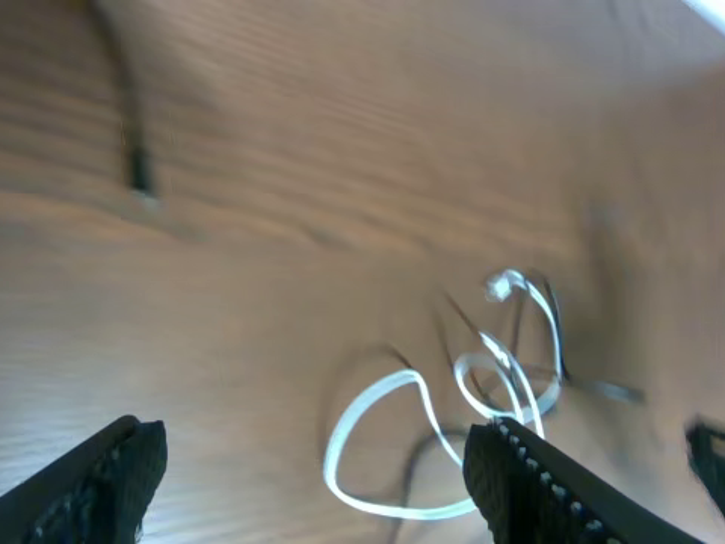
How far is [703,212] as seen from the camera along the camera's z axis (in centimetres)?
69.0

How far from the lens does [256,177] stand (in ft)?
0.88

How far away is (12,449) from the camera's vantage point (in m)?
0.19

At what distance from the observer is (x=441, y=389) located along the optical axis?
0.36 m

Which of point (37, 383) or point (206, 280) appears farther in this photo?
point (206, 280)

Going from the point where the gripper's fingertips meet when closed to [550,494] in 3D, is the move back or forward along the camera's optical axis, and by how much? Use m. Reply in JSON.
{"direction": "back", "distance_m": 0.019}

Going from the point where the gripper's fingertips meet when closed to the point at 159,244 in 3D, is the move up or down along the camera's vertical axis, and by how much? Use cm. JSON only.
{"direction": "up", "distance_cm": 4.8}

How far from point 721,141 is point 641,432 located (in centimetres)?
45.9

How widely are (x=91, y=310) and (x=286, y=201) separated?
11.9 centimetres

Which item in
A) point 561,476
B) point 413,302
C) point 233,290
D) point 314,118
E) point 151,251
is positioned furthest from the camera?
point 413,302

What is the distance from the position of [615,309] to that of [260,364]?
1.334 ft

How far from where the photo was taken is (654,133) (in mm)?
603

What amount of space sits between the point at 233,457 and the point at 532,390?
271 mm

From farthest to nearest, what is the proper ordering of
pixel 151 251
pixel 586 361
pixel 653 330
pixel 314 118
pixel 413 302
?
pixel 653 330 > pixel 586 361 > pixel 413 302 > pixel 314 118 > pixel 151 251

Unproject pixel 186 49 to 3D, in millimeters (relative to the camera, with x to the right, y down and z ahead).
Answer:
(-91, -115, 244)

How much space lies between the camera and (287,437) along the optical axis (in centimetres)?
27.4

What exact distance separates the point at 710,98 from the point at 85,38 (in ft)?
2.64

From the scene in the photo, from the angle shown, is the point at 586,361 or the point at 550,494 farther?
the point at 586,361

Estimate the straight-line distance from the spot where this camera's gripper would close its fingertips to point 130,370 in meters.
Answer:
0.16

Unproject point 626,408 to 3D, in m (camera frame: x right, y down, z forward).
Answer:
(0.271, 0.142, 0.531)

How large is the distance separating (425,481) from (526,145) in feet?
0.94

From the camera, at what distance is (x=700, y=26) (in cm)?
70.9

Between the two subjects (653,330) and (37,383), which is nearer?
(37,383)

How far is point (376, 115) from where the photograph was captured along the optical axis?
0.33 meters

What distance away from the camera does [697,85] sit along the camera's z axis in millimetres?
692

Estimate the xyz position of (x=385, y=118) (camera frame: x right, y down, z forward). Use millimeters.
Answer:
(15, -103, 331)

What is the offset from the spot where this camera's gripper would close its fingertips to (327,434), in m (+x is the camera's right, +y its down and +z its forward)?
(-0.012, 0.063, 0.197)
